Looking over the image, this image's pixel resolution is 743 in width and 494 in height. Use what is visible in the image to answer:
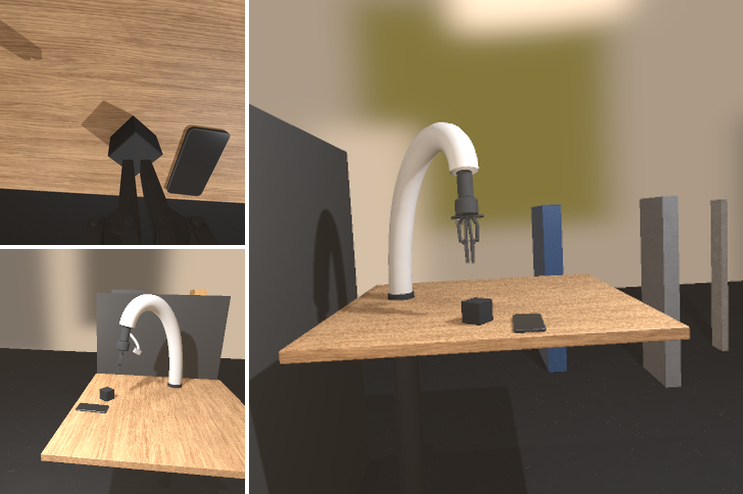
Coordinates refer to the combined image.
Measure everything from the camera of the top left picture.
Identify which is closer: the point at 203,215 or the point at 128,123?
the point at 128,123

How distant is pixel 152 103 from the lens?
26.2cm

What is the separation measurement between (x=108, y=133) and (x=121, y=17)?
0.171 metres

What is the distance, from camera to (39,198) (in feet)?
4.818

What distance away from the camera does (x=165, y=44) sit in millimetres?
226

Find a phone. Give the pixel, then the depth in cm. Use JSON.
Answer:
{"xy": [197, 160], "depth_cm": 30.2}

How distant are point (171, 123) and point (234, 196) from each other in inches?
9.16

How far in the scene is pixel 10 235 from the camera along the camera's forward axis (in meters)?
1.708

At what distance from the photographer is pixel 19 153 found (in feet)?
1.000

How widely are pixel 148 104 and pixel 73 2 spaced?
0.168m

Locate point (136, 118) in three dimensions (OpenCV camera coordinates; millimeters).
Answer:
(23, -7, 274)

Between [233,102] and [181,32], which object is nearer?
[181,32]

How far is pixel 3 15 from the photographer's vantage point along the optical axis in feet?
0.693

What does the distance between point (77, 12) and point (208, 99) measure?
22.3 centimetres

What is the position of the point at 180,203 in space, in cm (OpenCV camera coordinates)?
(52.6, 73.1, 149.4)

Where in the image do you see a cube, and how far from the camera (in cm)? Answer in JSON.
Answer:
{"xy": [134, 144], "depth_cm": 22.9}

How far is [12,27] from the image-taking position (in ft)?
0.712

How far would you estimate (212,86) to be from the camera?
25.0 cm

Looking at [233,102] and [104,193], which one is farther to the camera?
[104,193]
